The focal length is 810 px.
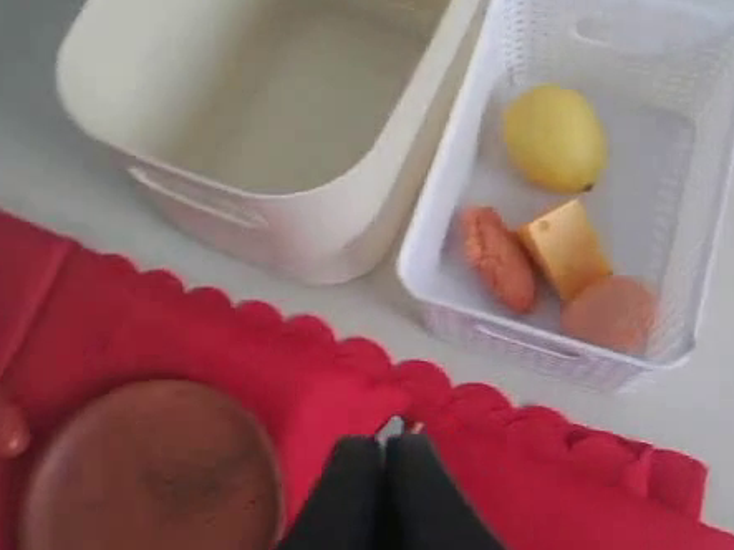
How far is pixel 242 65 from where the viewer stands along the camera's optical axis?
575 mm

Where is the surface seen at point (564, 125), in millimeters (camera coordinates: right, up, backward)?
(116, 88, -480)

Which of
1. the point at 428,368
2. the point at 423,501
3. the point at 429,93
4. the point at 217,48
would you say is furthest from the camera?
the point at 217,48

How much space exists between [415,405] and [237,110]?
24.2 centimetres

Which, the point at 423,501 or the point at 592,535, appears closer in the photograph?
the point at 423,501

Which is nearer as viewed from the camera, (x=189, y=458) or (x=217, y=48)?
(x=189, y=458)

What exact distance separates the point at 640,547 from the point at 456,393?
0.413 feet

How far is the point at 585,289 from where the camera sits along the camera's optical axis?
1.540 feet

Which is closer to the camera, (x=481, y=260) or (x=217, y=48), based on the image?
(x=481, y=260)

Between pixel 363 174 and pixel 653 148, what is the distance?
230 millimetres

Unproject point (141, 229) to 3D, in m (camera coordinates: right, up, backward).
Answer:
(-0.150, 0.030, -0.546)

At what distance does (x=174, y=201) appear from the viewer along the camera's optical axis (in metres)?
0.449

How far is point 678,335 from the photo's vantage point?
1.330ft

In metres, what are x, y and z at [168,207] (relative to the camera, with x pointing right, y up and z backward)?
(-0.118, 0.040, -0.484)

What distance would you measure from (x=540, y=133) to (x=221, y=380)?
0.791 feet

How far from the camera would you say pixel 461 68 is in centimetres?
47.4

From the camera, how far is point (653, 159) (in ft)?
1.704

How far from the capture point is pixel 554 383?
0.475m

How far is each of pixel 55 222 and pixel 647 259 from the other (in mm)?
386

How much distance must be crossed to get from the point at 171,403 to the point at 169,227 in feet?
0.410

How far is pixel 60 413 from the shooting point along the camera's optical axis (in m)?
0.496

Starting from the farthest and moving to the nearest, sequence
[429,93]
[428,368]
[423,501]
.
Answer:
[428,368] → [429,93] → [423,501]

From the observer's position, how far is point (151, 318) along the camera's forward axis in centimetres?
51.3
